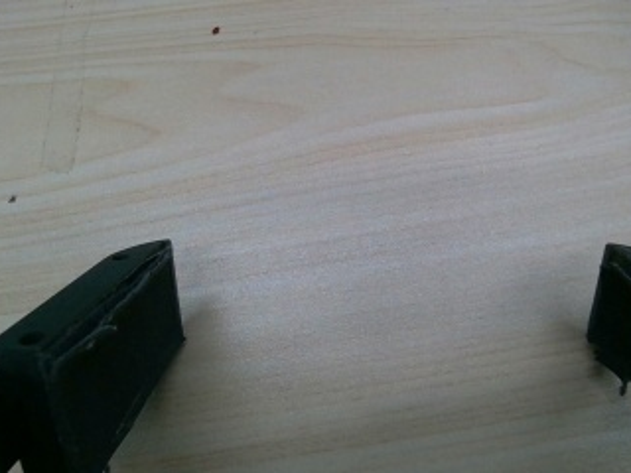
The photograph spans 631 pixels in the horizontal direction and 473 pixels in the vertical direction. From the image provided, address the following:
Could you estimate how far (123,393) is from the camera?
0.071 m

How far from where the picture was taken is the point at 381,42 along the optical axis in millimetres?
138

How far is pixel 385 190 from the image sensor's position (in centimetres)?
11.4

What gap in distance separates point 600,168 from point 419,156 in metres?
0.050

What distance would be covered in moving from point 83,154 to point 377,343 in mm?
97

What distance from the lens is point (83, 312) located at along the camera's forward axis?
0.066m

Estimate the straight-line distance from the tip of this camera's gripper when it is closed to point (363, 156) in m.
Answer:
0.031

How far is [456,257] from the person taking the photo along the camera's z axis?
0.104 metres

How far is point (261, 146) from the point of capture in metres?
0.122

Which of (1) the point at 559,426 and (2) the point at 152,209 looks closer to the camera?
(1) the point at 559,426

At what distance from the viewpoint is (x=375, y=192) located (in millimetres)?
113

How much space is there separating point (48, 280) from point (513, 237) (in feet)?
0.379

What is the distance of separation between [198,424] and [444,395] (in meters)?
0.053

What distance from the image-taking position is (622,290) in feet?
0.242

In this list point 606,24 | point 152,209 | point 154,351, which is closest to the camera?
point 154,351

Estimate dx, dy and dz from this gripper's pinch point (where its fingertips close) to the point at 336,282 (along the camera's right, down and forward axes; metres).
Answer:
(-0.012, 0.004, -0.010)

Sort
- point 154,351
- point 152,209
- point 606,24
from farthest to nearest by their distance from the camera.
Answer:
1. point 606,24
2. point 152,209
3. point 154,351

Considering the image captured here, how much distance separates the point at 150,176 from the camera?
0.120 m

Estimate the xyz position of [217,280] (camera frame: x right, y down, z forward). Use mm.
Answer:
(-23, 11, 105)

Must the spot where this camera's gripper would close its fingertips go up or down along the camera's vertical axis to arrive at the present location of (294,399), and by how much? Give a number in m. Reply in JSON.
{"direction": "down", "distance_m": 0.027}

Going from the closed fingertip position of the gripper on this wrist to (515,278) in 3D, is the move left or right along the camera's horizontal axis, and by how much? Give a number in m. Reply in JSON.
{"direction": "right", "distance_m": 0.031}

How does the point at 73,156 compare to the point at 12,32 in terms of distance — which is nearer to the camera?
the point at 73,156

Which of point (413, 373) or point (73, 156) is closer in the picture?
point (413, 373)

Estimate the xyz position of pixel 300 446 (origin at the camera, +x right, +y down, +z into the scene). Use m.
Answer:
(-0.003, 0.043, 0.088)

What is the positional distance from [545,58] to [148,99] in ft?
0.409

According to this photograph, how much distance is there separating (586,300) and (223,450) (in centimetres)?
8.8

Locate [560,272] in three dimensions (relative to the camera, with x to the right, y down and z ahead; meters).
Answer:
(0.060, 0.009, 0.100)
